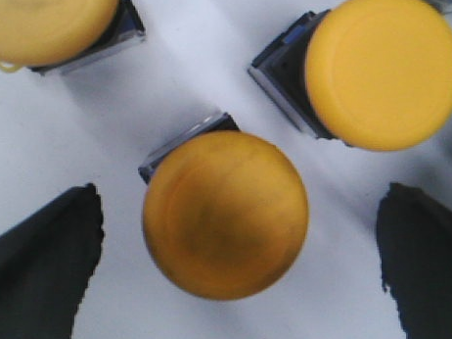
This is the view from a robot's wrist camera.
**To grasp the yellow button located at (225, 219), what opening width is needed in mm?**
38

